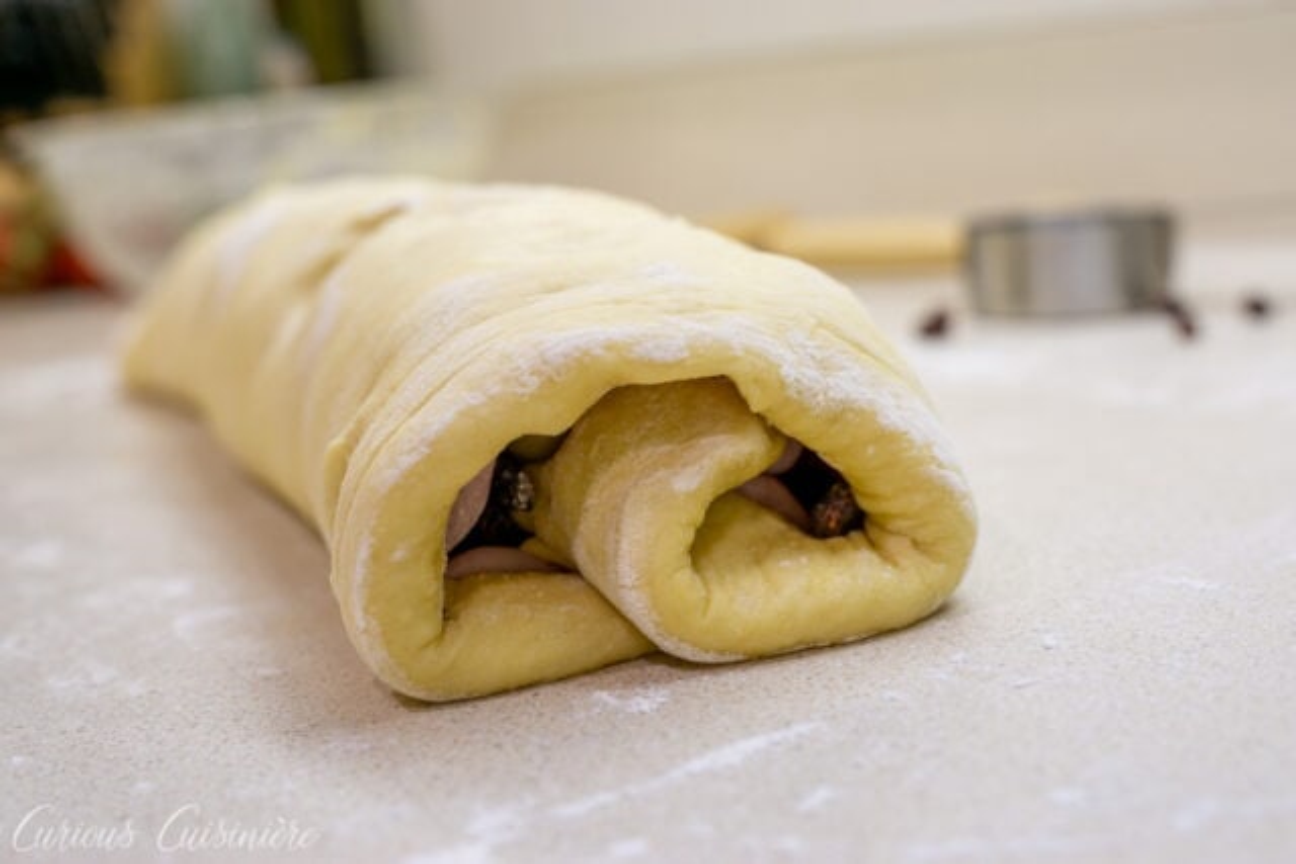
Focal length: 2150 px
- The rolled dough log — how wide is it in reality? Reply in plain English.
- It measures about 115 mm.
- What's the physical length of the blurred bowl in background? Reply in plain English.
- Roughly 228 mm at its longest.
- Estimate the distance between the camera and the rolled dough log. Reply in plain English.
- Roughly 458 mm from the viewpoint.
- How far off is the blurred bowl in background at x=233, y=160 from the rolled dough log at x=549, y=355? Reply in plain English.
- ~668 mm
